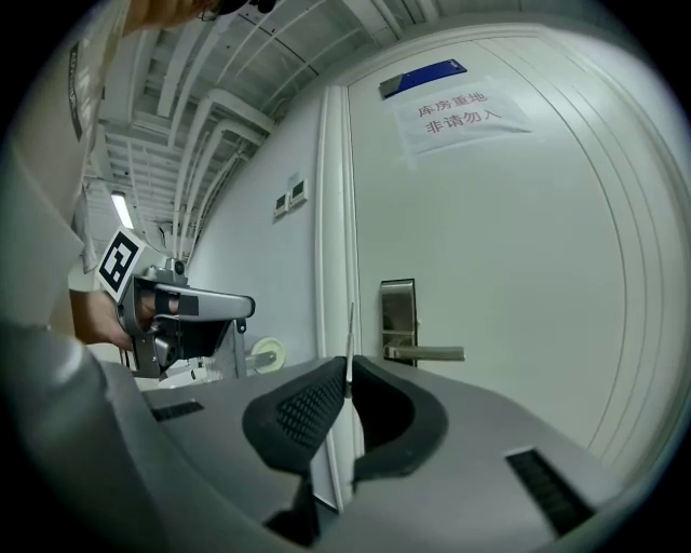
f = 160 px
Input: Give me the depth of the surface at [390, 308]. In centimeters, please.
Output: 31.7 cm
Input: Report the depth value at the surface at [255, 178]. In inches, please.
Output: 34.9 in
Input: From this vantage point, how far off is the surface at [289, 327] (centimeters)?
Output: 50.9 cm
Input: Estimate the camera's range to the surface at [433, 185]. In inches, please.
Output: 11.3 in
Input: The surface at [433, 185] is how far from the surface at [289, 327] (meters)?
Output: 0.560 m
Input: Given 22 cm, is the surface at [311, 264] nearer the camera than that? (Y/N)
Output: N
